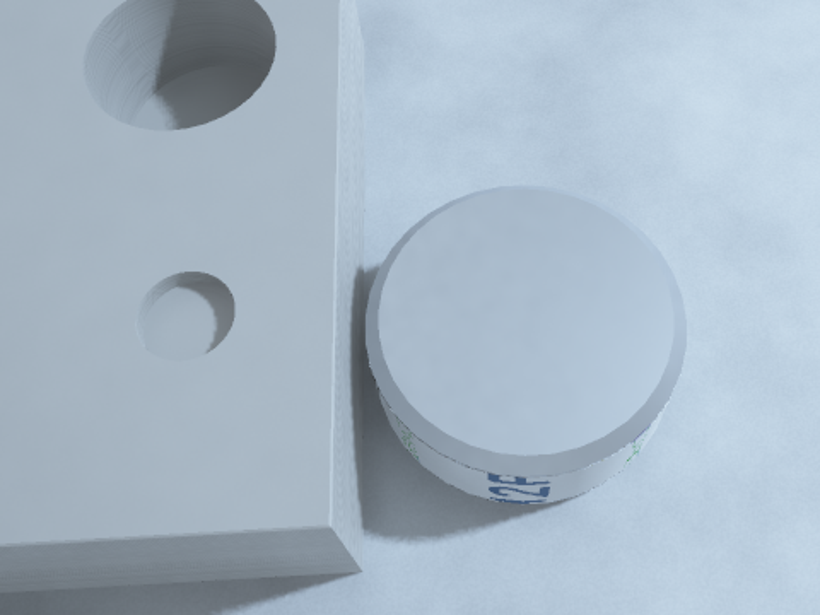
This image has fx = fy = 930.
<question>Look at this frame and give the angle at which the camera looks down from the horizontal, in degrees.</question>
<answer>about 63°</answer>
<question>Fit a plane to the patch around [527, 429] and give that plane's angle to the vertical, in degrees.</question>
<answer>about 90°</answer>
